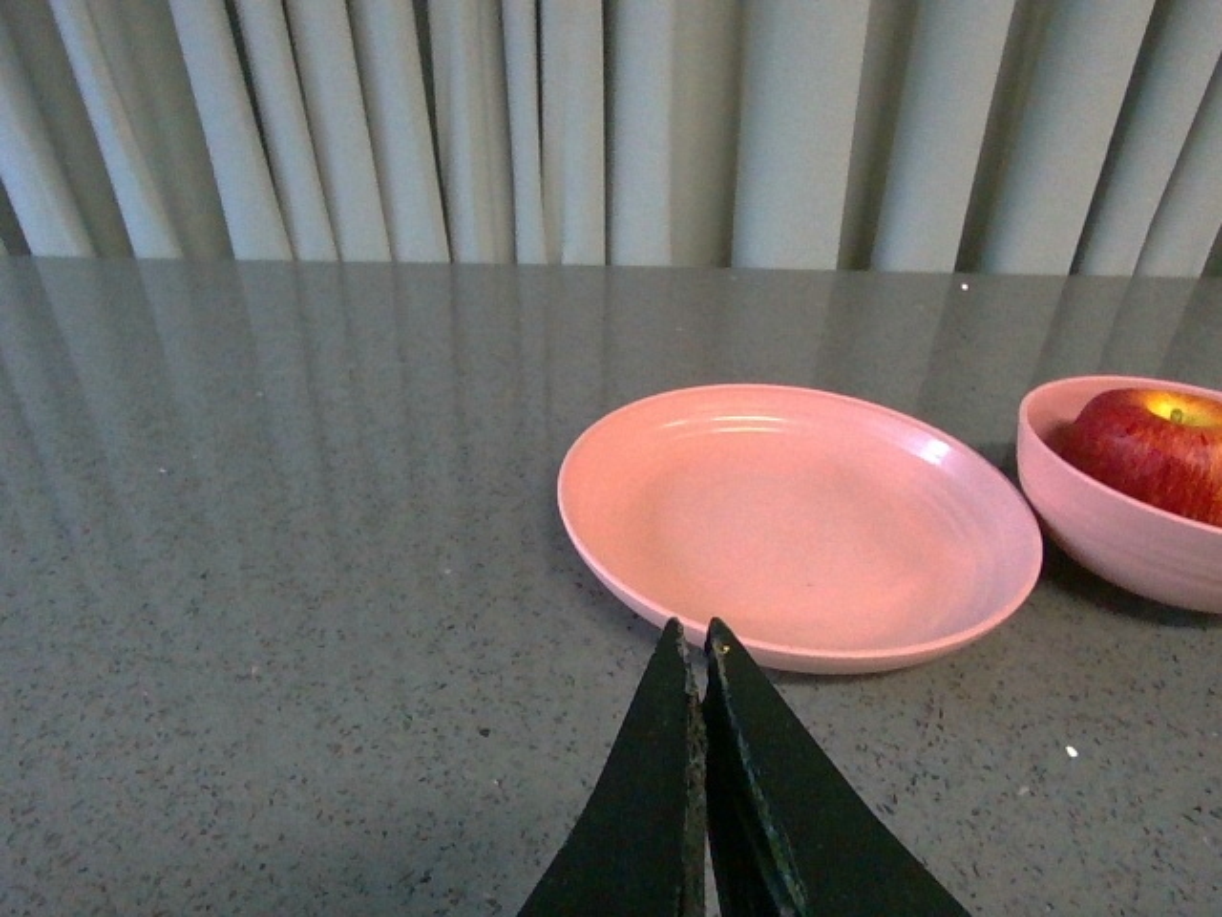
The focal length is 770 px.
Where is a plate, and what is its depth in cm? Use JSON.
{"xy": [800, 526], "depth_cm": 33.1}
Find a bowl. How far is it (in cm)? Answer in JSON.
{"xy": [1129, 533], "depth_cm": 26.5}
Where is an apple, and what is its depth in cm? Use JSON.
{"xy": [1158, 444], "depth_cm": 28.8}
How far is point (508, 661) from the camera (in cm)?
26.5
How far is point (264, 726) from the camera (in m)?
0.240
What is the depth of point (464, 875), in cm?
19.9
